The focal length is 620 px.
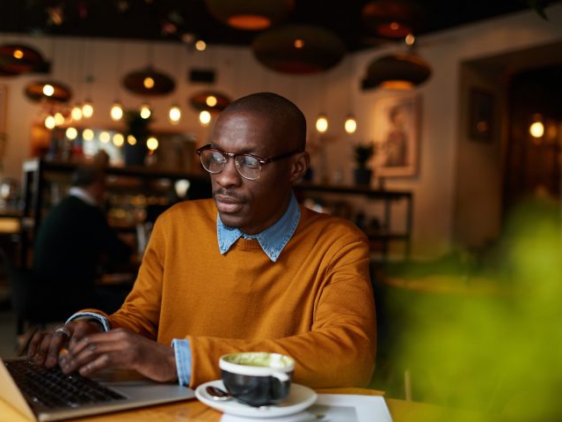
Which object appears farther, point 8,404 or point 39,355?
point 39,355

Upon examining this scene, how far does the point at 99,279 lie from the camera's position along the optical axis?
461 cm

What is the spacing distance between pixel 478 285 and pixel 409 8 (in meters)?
2.00

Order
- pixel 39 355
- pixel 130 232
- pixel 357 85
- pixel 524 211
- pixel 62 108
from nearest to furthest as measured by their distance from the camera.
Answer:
pixel 524 211
pixel 39 355
pixel 130 232
pixel 62 108
pixel 357 85

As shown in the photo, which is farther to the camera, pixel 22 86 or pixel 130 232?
pixel 22 86

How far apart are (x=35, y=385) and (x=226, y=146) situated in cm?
62

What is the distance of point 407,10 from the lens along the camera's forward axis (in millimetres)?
4215

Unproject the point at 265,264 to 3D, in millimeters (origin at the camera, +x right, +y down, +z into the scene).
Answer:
(-36, 121, 1396)

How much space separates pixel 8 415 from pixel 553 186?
385 inches

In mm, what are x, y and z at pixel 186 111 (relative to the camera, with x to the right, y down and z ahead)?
(-1584, -1672, 10435)

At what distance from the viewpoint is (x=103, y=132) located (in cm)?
1022

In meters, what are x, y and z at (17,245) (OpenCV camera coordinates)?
(-3.21, 0.42, 7.52)

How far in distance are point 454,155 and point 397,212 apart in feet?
4.15

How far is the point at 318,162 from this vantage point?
1051cm

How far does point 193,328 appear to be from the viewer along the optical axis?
55.4 inches

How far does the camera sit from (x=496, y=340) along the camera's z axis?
55 centimetres

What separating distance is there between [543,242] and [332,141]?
28.8ft

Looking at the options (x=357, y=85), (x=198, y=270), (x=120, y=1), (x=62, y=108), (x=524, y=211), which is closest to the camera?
(x=524, y=211)

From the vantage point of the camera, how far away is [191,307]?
4.62 ft

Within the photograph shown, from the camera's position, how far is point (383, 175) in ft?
31.3

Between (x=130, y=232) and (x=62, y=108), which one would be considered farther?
(x=62, y=108)

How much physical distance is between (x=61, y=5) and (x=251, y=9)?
13.0 ft

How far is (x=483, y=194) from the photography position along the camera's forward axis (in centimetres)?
901
